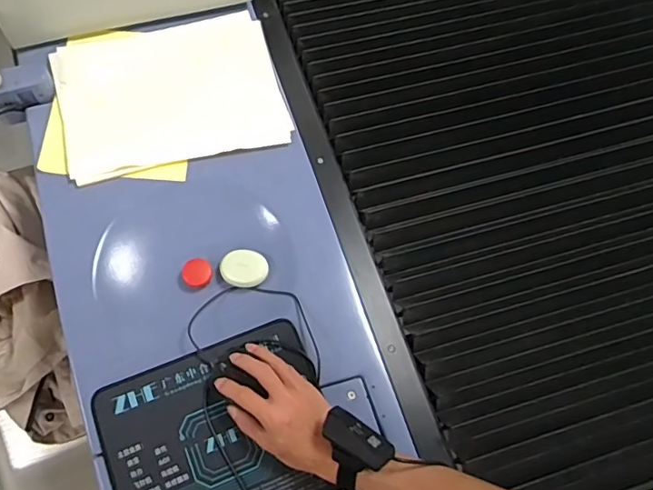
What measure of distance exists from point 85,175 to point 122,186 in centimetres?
5.1

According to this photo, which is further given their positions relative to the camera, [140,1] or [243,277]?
[140,1]

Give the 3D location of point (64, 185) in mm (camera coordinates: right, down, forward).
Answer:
(-353, -81, 670)

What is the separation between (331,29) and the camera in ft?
2.792

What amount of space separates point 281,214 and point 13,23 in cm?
46.7

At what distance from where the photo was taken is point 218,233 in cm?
69.5

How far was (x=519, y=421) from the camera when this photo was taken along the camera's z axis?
2.229ft

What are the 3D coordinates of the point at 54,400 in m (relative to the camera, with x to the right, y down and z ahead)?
(-0.440, 0.251, 0.793)

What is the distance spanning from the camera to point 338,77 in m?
0.810

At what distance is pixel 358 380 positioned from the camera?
0.633 meters

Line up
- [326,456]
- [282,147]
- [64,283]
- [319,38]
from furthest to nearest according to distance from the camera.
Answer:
[319,38] > [282,147] > [64,283] > [326,456]

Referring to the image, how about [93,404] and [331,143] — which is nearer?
[93,404]

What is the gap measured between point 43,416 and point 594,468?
0.780 meters

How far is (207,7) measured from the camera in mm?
799

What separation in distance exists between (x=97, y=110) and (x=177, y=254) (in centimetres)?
24.3

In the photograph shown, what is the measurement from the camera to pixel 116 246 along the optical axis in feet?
2.156

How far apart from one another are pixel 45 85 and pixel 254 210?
35.2cm

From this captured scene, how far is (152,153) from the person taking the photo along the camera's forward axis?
0.711 metres

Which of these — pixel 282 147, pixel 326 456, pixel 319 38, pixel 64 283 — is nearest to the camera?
pixel 326 456

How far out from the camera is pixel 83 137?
27.48 inches

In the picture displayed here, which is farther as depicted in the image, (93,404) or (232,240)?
(232,240)

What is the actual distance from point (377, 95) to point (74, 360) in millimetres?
574

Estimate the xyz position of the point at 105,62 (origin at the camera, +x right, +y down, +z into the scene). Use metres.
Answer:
(-0.326, -0.269, 0.744)
